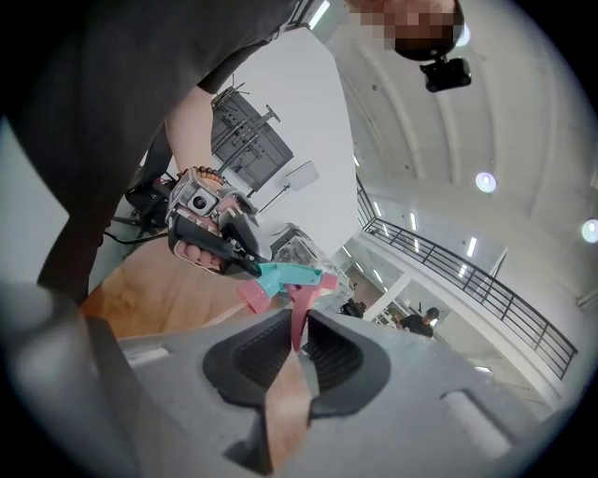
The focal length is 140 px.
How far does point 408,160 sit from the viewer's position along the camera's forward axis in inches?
137.18

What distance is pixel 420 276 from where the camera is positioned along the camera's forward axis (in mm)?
2819

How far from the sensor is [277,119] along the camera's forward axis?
54.78 inches

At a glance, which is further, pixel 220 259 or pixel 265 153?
pixel 265 153

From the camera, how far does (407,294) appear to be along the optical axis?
3.418 m

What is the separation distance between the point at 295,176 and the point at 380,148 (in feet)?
14.356

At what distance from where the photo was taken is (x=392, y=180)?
455.4 cm

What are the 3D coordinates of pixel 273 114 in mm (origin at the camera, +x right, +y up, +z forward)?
(-314, 1460, 1301)

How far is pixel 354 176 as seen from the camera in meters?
2.337

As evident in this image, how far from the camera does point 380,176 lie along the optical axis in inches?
195.00

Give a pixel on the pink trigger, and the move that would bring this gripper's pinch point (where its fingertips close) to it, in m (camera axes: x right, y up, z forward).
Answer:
(299, 313), offset (0.006, -0.005, -0.001)

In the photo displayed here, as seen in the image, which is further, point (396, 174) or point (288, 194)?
point (396, 174)

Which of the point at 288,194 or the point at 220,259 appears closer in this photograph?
the point at 220,259

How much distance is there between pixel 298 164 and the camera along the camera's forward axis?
181.4cm

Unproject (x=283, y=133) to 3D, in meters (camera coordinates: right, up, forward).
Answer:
(-0.214, 1.365, 1.538)

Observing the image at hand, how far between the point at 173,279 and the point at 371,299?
224.20 inches

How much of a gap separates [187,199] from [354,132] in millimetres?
5912

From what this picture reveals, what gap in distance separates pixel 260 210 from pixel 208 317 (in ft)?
5.674
